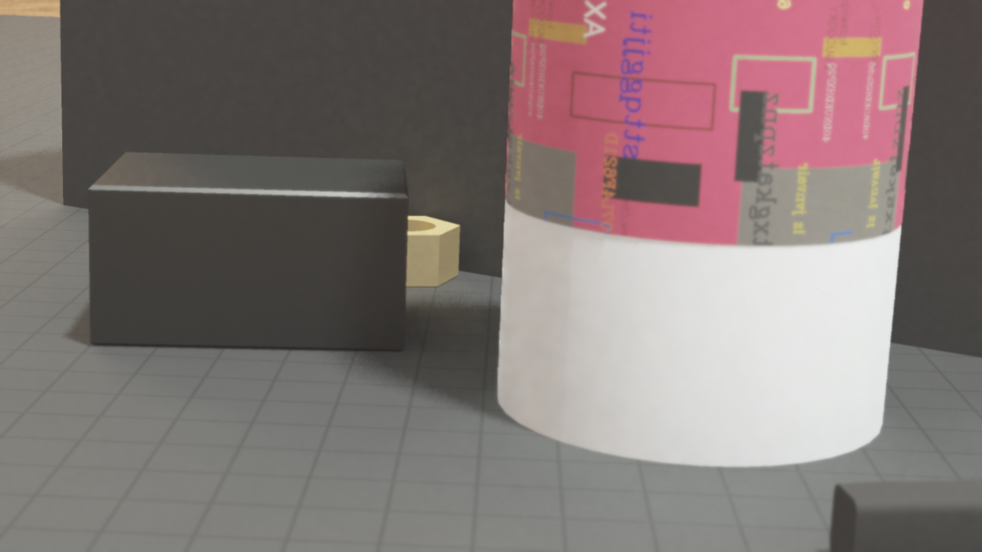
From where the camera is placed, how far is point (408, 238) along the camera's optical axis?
417mm

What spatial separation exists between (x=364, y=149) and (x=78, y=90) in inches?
4.13

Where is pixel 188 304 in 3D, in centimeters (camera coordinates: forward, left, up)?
(35.3, 6.5, -0.6)

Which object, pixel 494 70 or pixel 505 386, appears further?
pixel 494 70

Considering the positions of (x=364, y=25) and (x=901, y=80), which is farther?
(x=364, y=25)

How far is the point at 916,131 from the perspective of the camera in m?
0.373

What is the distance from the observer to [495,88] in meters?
0.426

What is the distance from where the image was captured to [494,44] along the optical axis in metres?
0.424

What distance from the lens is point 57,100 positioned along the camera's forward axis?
0.762 metres

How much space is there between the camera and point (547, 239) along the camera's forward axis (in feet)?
0.983

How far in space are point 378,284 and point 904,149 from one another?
0.115 metres

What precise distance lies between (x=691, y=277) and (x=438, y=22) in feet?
0.549

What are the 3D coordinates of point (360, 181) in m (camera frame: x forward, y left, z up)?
(0.365, 0.029, 0.021)

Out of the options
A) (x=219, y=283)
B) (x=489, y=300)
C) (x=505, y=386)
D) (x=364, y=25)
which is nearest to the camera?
(x=505, y=386)

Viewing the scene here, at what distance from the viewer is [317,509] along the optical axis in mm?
264

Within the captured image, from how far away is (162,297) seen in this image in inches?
13.86

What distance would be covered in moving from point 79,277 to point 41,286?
13 millimetres

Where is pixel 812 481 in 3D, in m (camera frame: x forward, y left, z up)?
(0.287, -0.056, -0.036)

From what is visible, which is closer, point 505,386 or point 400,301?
point 505,386

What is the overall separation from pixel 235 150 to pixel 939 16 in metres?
0.204

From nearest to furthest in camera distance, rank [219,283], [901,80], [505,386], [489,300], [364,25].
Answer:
[901,80] < [505,386] < [219,283] < [489,300] < [364,25]

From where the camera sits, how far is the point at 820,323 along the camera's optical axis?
0.958 ft

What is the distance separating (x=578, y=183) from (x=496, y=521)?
0.064 meters
